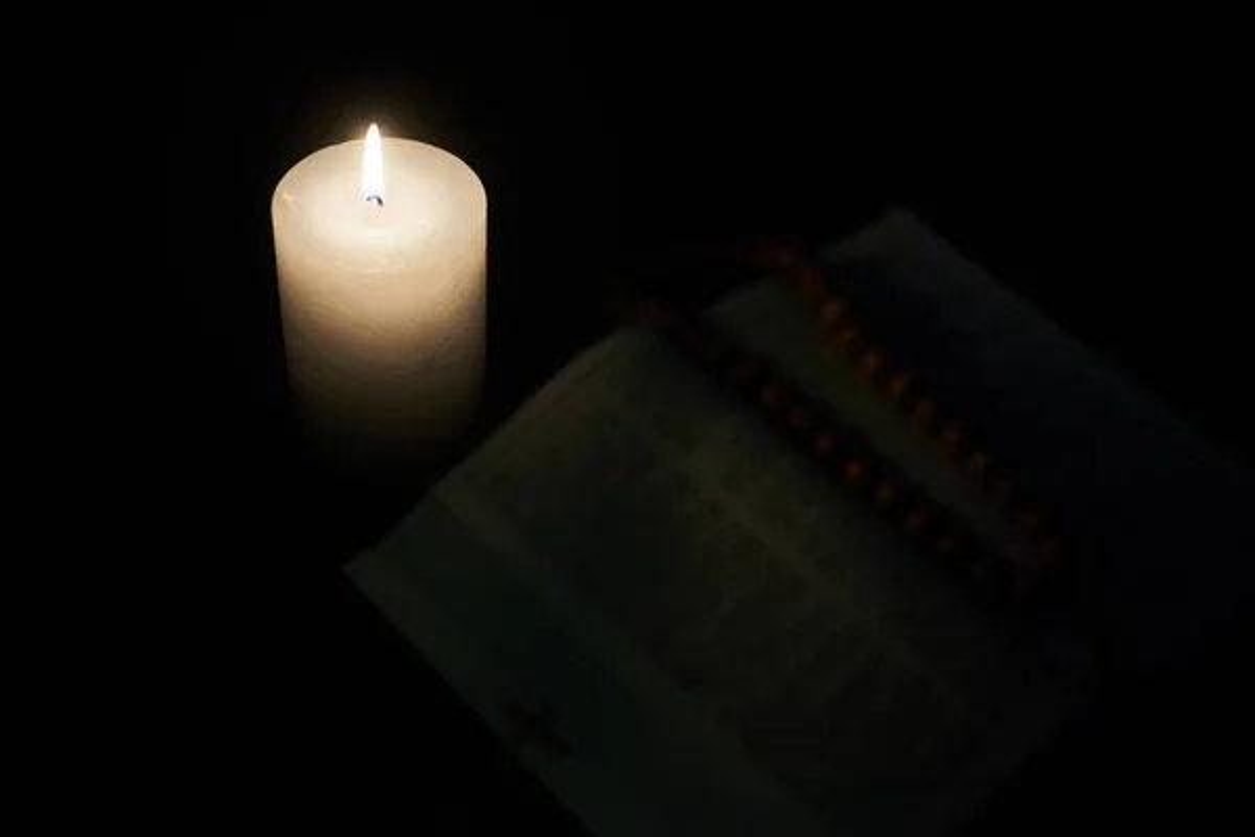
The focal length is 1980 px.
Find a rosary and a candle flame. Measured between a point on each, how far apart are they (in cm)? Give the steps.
Rosary: at (856, 446), depth ~ 61.6 cm
Candle flame: at (373, 168), depth ~ 64.2 cm
Gap across the image ~ 17.8 cm
Depth gap = 64.2 - 61.6 = 2.6 cm
Total distance = sqrt(gap across the image**2 + depth gap**2) = sqrt(17.8**2 + 2.6**2) = 18.0 cm
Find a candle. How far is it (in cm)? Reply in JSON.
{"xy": [383, 293], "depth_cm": 63.7}
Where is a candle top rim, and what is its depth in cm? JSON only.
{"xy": [390, 227], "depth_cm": 63.3}
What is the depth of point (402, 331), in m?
0.648
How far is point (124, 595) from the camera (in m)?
0.648
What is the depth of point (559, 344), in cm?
74.2
